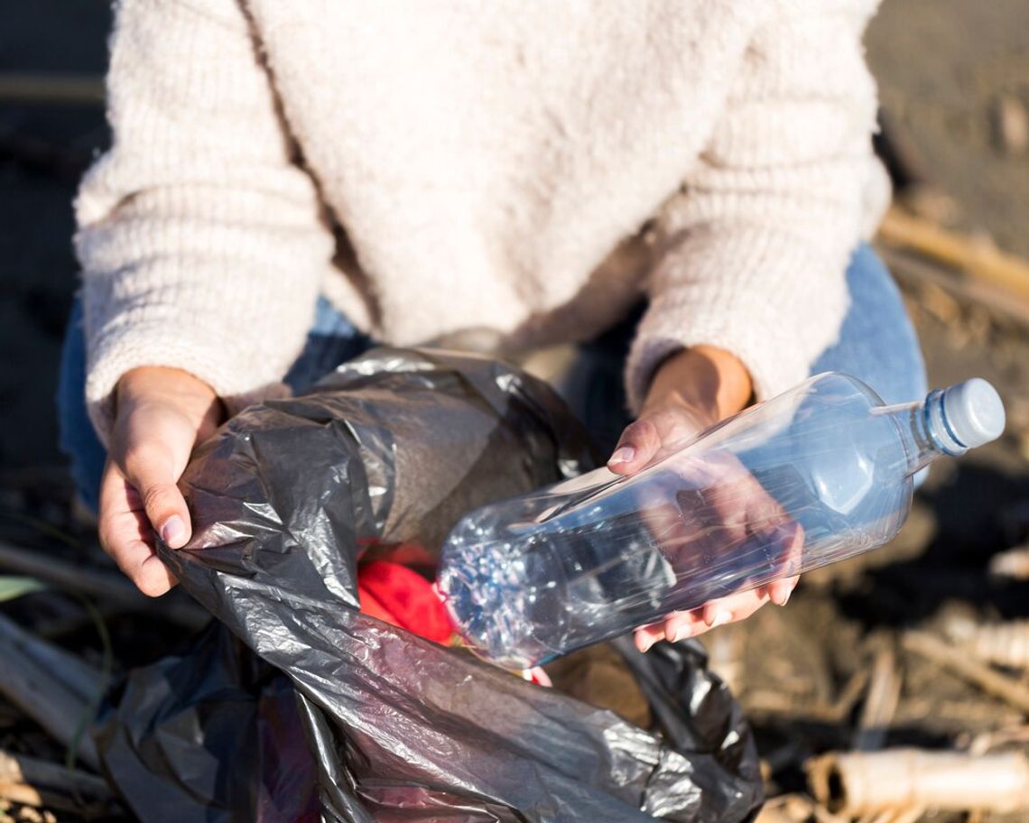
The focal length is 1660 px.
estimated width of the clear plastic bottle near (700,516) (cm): 7.9
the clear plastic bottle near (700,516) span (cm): 30.6
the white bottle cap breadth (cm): 2.8
